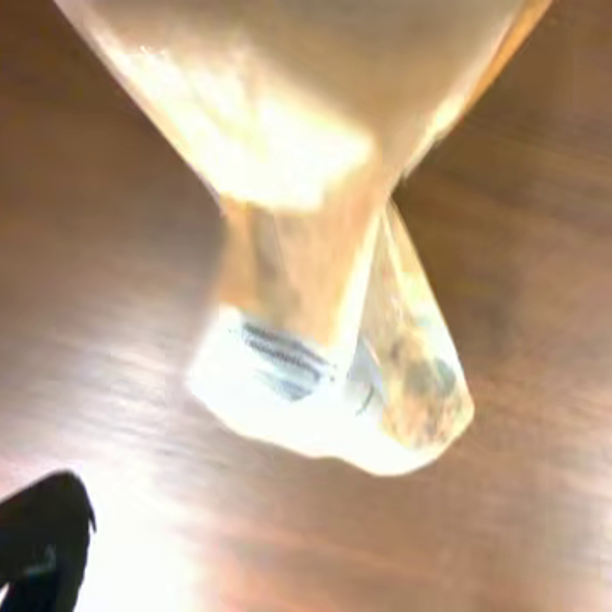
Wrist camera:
Operator: sideways + vertical offset from gripper axis to the whitish bag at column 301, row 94
Measure in metres.
Robot: 0.019 metres to the left, 0.060 metres up.
Operator: How far must you still advance to be level with the whitish bag, in metres?
Robot: Approximately 0.071 metres.
